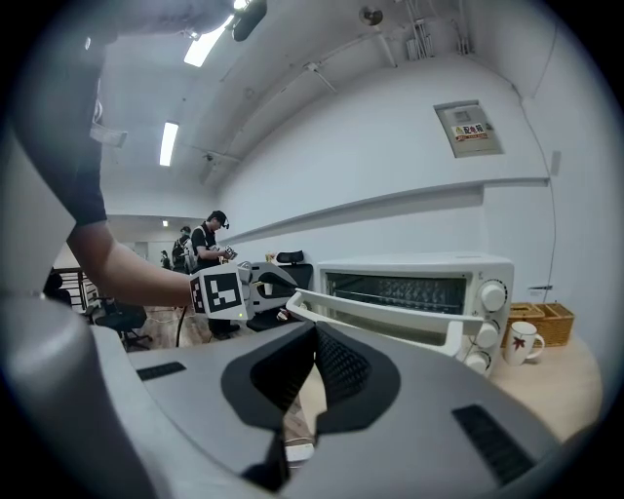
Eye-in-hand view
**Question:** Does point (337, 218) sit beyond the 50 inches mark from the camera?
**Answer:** yes

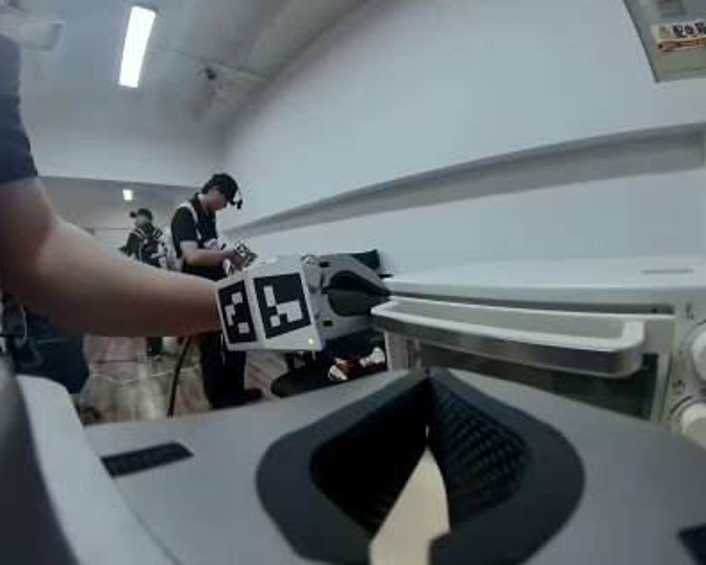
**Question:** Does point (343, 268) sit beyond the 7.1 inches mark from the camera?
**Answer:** yes

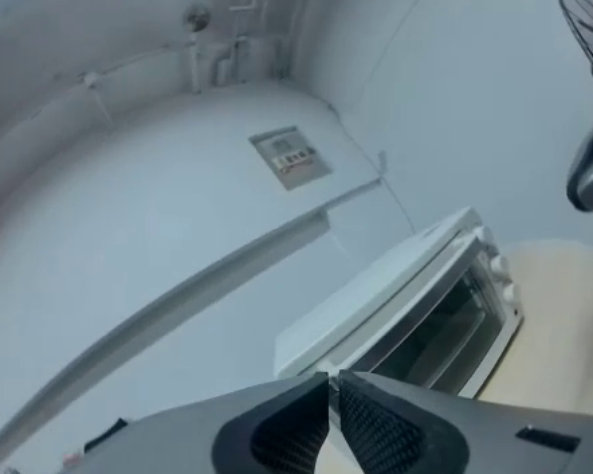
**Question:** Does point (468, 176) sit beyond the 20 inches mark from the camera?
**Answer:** yes

